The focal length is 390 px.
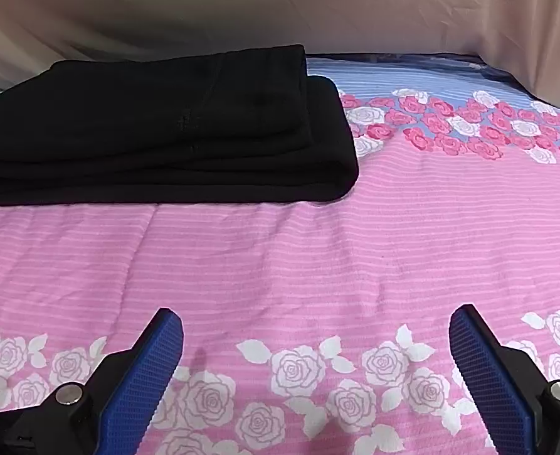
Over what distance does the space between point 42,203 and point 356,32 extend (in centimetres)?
35.2

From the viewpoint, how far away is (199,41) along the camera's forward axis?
1.242ft

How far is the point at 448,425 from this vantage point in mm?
135

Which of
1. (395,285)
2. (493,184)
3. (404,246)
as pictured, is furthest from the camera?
(493,184)

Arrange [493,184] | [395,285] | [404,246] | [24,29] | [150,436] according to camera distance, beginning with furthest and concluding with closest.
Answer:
[24,29] > [493,184] > [404,246] > [395,285] > [150,436]

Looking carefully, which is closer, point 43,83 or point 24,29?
point 43,83

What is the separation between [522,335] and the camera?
166mm

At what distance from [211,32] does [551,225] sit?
0.366 metres

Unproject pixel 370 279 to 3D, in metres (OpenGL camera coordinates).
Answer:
(0.047, -0.027, -0.198)

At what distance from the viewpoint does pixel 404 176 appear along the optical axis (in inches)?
10.94

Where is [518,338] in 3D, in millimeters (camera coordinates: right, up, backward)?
(119, -58, -165)

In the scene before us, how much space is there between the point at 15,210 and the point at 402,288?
0.268 meters

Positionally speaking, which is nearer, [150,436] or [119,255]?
[150,436]

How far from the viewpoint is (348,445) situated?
132 mm

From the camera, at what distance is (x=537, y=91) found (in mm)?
397

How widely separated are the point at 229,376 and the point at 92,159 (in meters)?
0.164

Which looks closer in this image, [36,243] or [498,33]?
[36,243]

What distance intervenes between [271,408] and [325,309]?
57 mm

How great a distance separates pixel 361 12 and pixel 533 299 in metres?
0.324

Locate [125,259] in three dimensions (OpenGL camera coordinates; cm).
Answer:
(-8.7, -1.8, -20.8)

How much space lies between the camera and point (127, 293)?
0.188 metres

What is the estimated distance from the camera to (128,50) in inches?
15.39

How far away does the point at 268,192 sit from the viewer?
0.813 feet
